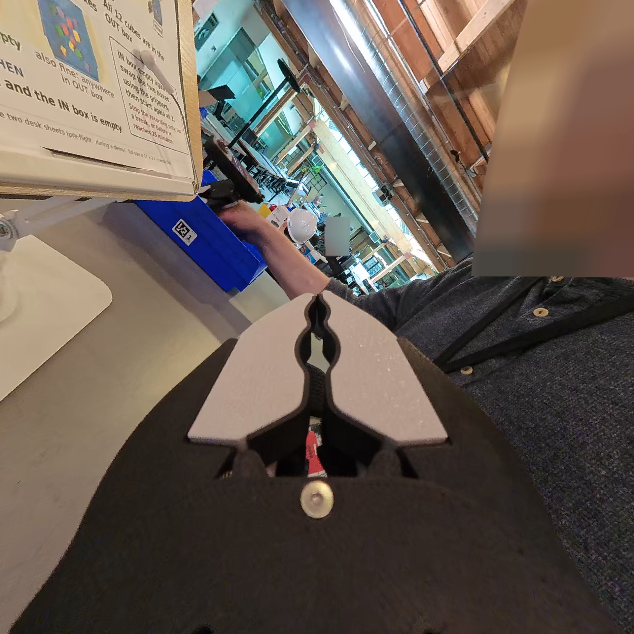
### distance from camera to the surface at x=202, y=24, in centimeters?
499.7 cm

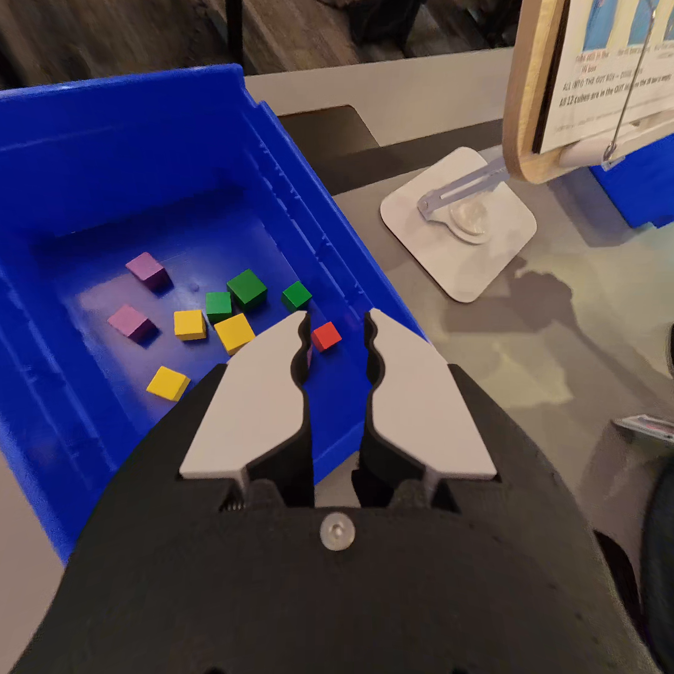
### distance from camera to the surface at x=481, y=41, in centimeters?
244.4 cm

